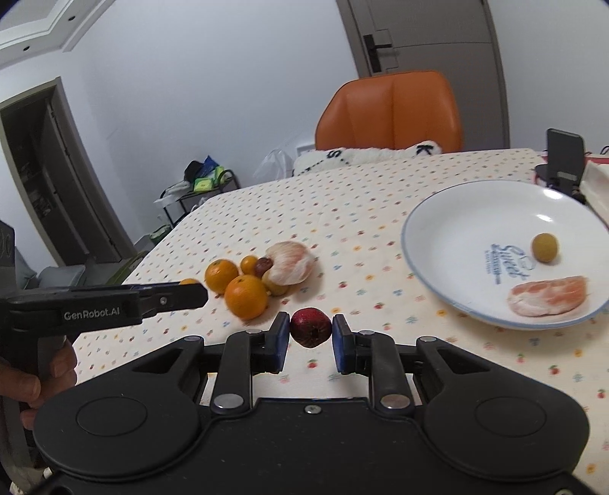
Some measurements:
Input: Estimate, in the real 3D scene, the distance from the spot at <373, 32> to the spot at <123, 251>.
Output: Around 286.8 centimetres.
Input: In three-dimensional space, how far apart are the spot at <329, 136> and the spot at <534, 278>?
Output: Around 76.5 centimetres.
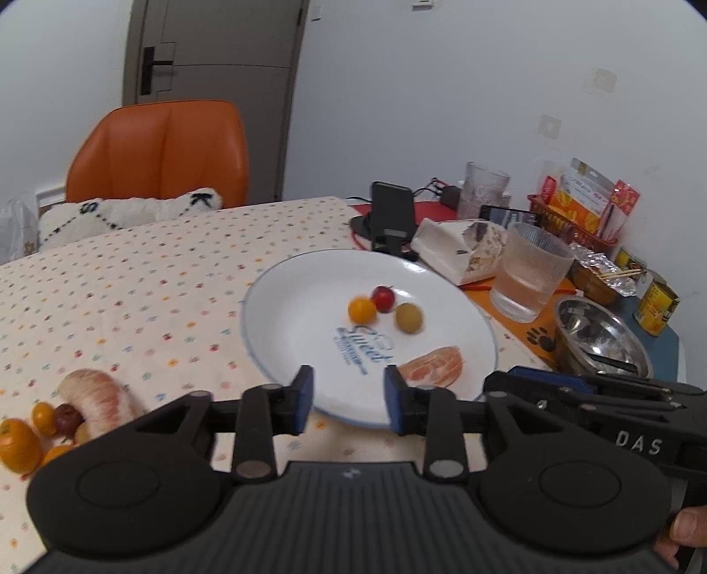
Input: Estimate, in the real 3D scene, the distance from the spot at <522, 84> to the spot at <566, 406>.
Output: Around 84.8 centimetres.
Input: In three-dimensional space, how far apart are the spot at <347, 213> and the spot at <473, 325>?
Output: Around 31.1 centimetres.
